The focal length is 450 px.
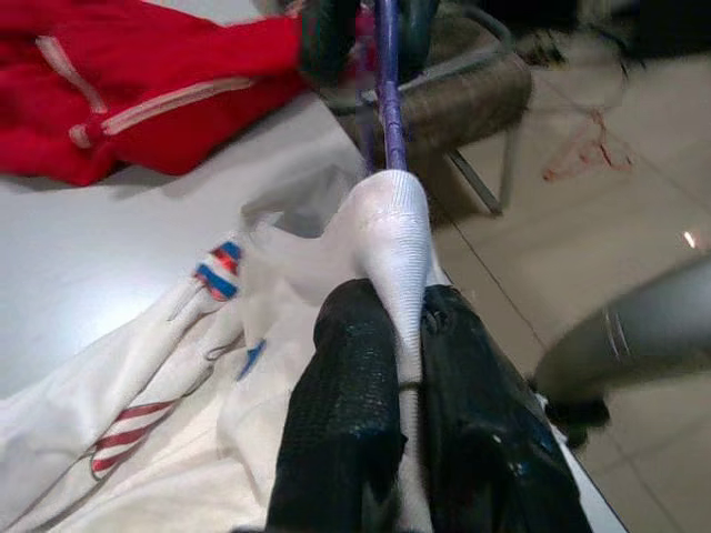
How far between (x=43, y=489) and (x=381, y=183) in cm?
23.2

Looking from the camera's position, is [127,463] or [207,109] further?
[207,109]

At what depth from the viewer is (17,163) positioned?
36.8 cm

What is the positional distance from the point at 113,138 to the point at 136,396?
19.5 cm

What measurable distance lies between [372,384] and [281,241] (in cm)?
21.1

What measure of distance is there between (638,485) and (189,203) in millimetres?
965

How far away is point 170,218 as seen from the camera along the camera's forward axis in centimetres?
33.1

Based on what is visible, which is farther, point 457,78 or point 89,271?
point 457,78

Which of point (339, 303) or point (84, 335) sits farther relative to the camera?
point (84, 335)

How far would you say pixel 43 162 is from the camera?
1.194 ft

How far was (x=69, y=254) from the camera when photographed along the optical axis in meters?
0.325

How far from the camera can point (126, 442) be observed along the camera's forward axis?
0.226 metres

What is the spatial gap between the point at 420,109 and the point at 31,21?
637 millimetres

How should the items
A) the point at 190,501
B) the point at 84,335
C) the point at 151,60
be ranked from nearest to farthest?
the point at 190,501
the point at 84,335
the point at 151,60

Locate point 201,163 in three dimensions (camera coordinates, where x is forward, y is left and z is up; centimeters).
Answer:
(36.1, 12.5, 8.7)

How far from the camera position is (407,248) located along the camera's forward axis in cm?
7.9

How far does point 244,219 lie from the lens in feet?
0.953

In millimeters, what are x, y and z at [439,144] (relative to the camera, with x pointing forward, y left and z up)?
(952, -176, 271)

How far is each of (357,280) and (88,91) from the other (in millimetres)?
416

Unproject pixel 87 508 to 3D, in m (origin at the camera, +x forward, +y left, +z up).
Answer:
(0.214, 0.129, -0.113)

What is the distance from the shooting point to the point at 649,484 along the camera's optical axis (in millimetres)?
857

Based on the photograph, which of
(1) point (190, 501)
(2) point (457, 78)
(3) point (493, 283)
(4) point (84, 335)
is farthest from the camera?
(3) point (493, 283)

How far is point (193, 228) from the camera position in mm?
322
